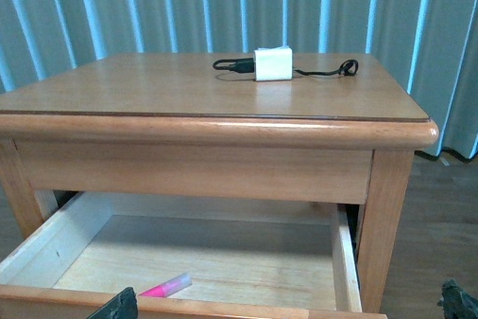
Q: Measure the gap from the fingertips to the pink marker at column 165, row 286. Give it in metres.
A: 0.358 m
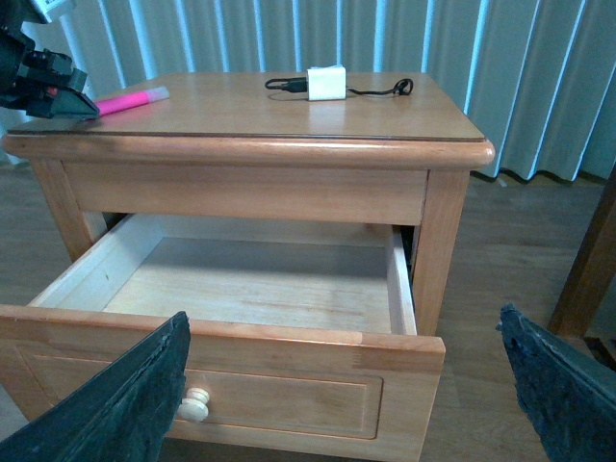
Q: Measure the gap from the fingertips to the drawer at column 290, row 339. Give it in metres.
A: 0.172 m
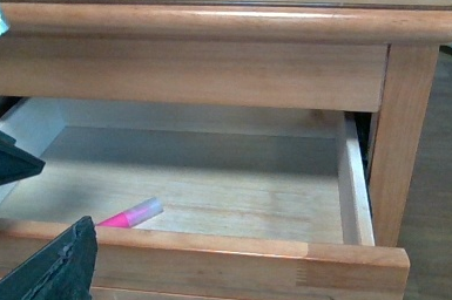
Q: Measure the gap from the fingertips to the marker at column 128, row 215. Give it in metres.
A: 0.348 m
